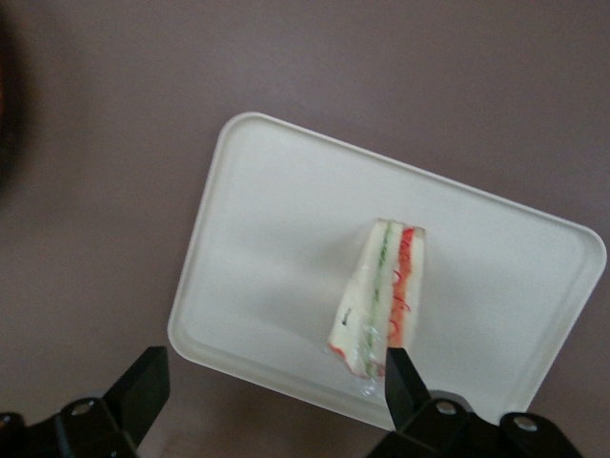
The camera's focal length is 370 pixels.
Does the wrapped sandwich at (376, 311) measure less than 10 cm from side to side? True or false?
True

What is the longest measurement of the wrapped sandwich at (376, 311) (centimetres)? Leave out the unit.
14

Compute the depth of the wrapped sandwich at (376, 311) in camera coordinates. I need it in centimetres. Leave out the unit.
32

